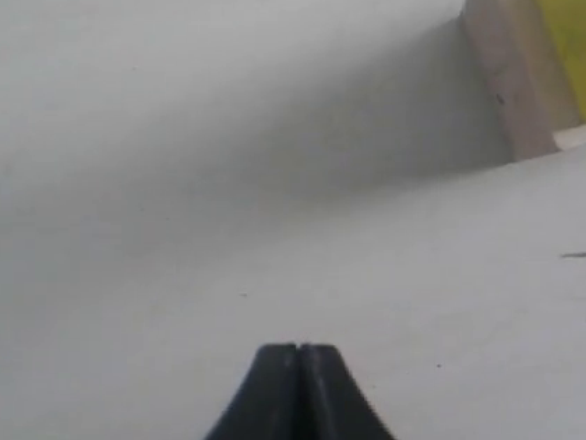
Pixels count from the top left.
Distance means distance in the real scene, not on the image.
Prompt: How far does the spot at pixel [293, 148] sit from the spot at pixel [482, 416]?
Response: ~6.4 in

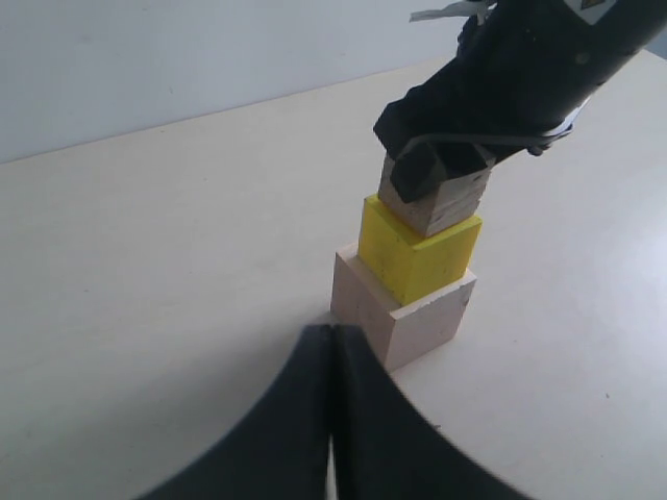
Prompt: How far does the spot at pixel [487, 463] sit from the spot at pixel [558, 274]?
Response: ~8.5 in

